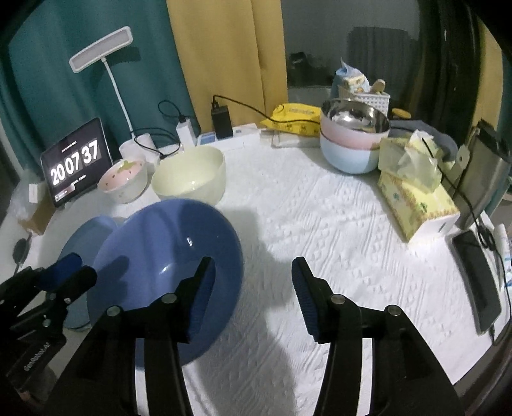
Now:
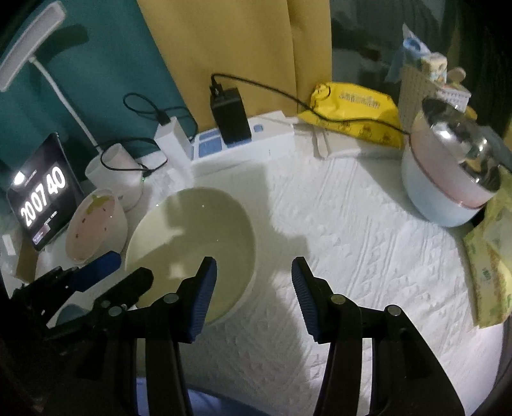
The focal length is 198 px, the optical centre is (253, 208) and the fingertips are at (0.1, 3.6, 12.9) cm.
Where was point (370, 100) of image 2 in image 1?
[307, 111]
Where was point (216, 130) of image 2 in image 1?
[212, 132]
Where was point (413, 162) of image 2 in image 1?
[320, 135]
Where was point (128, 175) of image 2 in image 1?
[151, 154]
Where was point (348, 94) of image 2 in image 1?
[294, 109]
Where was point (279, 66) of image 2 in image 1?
[253, 92]
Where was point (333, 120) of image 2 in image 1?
[281, 122]
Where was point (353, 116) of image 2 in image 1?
[294, 118]
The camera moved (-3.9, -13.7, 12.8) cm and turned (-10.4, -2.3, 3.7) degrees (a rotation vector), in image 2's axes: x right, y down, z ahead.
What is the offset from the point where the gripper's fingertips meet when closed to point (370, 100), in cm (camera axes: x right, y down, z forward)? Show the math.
Match in image 1: (307, 111)
Lens distortion: too large to triangulate
Estimated depth: about 19.9 cm
Right of the camera: about 15.5 cm
Down from the camera: about -14.4 cm
Offset = (right, down, depth) - fingertips = (15.5, -14.4, 19.9) - (0.1, 3.6, 12.9) = (15.4, -18.0, 7.0) cm
Would the fingertips close on that exact spot? no
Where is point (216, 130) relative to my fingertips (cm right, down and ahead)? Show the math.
Match in image 1: (212, 132)
Lens distortion: too large to triangulate
Estimated depth: about 28.5 cm
Right of the camera: about -5.8 cm
Down from the camera: about -12.2 cm
Offset = (right, down, depth) - fingertips = (-5.8, -12.2, 28.5) - (0.1, 3.6, 12.9) = (-5.9, -15.8, 15.6) cm
Would the fingertips close on that exact spot? no
